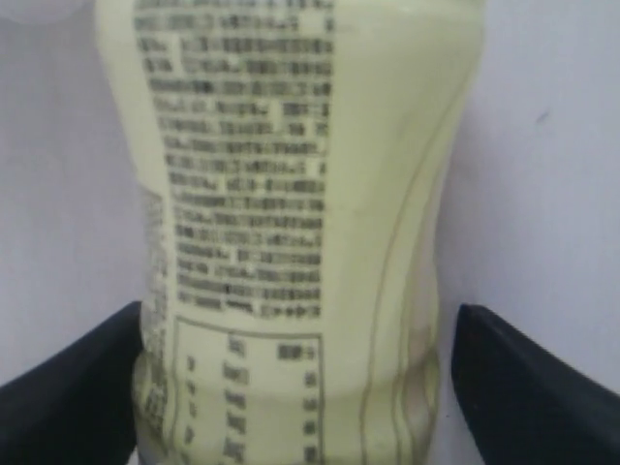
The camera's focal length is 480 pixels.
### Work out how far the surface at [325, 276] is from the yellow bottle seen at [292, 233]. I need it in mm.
8 millimeters.

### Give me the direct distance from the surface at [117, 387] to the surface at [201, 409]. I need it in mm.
31 millimeters.

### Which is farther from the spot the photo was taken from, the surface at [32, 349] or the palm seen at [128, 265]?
Palm not visible.

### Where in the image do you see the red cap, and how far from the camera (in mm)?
Red cap not visible.

